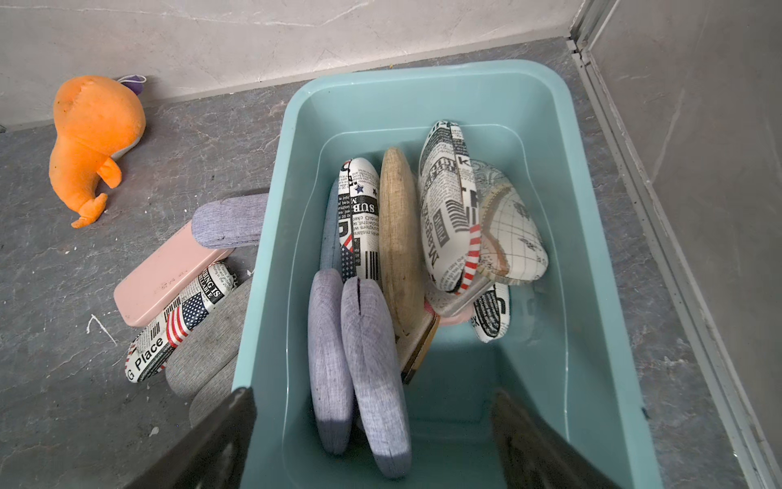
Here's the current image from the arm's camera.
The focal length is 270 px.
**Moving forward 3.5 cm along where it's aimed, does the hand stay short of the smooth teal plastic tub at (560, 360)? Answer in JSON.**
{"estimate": true}

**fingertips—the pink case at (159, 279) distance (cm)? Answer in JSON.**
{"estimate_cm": 40.0}

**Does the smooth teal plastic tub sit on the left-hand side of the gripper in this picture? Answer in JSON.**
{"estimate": false}

